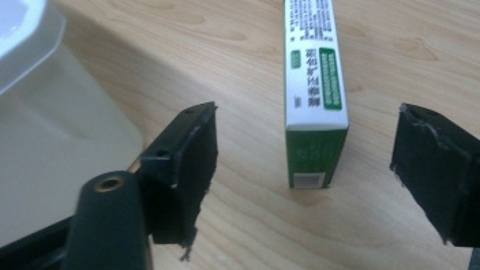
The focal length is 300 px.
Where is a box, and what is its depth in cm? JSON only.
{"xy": [315, 105], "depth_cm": 13.2}
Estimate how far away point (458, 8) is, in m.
0.291
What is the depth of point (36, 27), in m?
0.114
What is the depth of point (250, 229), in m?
0.193
